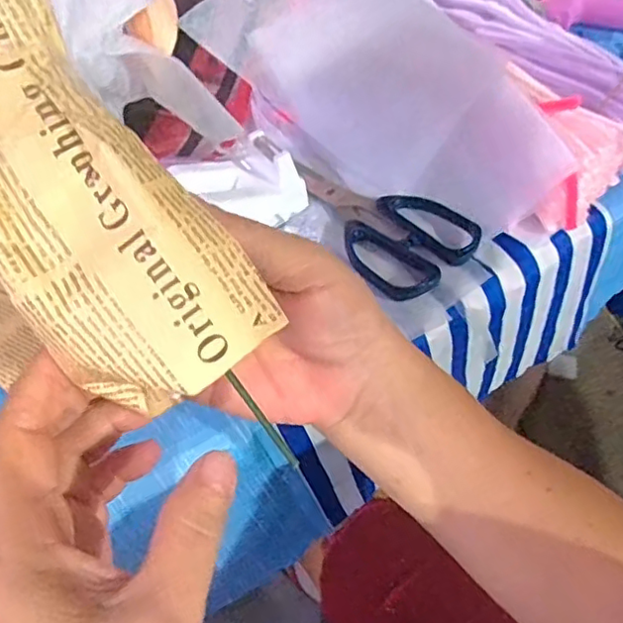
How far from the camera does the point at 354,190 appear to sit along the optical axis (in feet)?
1.42

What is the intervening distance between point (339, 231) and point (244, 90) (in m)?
0.14

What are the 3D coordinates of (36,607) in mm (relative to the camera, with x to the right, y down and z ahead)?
(-73, 79, 152)

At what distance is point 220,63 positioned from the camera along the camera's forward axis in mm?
480

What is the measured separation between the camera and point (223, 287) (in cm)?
17.3

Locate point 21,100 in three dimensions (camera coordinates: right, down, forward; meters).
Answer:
(-0.079, -0.056, 0.173)

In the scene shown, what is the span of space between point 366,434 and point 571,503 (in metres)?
0.10

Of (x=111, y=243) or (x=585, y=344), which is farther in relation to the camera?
(x=585, y=344)

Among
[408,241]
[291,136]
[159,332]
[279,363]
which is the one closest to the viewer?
[159,332]

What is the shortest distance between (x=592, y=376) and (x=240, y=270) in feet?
3.69

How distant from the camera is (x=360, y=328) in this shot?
0.759 feet

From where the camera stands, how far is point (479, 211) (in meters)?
0.40

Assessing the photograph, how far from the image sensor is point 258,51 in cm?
47.7

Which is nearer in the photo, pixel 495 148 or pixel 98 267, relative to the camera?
pixel 98 267

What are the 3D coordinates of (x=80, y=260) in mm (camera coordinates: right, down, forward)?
(-64, -13, 171)

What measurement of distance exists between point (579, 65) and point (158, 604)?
428 millimetres

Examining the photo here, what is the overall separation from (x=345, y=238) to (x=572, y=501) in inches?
8.29

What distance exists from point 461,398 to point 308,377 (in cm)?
7.3

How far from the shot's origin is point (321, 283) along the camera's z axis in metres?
0.22

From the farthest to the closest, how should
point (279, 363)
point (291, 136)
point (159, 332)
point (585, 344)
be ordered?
1. point (585, 344)
2. point (291, 136)
3. point (279, 363)
4. point (159, 332)

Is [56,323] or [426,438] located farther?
[426,438]

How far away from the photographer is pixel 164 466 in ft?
1.01

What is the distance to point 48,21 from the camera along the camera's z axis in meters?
0.18
